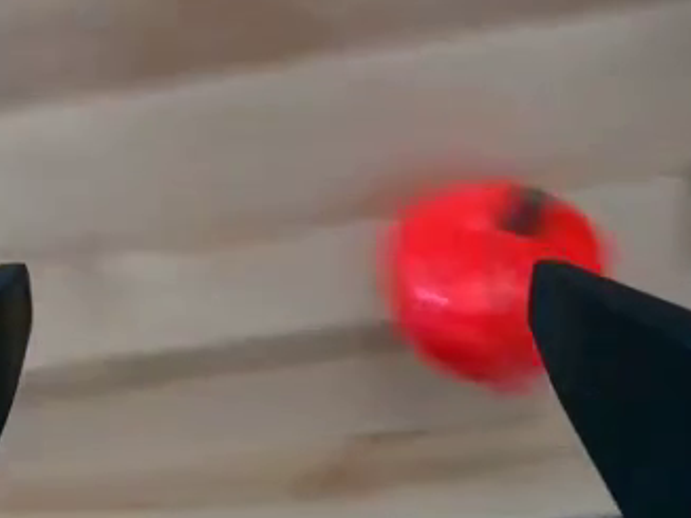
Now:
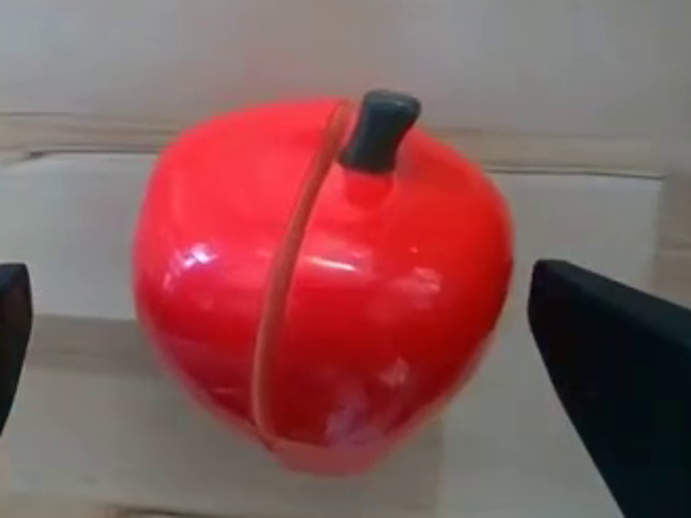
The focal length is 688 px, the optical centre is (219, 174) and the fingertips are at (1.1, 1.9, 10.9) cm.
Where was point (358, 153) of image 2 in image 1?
[514, 224]
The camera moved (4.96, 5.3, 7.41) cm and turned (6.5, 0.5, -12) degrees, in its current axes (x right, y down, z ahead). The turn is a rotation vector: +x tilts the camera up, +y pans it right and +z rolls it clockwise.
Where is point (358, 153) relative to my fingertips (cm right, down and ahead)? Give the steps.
In image 1: (514, 224)
Lens distortion: small
Corrected for the turn = (514, 224) rotated by (-6.5, -0.5, 12) degrees = (487, 364)
Disparity in y = 364 − 153 = 211 px
Pixels from centre = 364 − 174 = 190 px
Depth = (focal length × move down − pixels from centre × move ahead) / disparity = (688 × 5.3 − 190 × 7.41) / 211 = (3646.4 − 1407.9) / 211 = 2238.5 / 211 = 10.6 cm
Right of the camera = (x − centre x) × depth / focal length = (358 − 219) × 10.6 / 688 = 2.1 cm
Down from the camera = (y − centre y) × depth / focal length = (153 − 174) × 10.6 / 688 = -0.3 cm
From the fingertips = (right, down, depth) − fingertips = (2.1, -0.3, 10.6) − (1.1, 1.9, 10.9) = (1.0, -2.2, -0.3) cm
Between the fingers? no
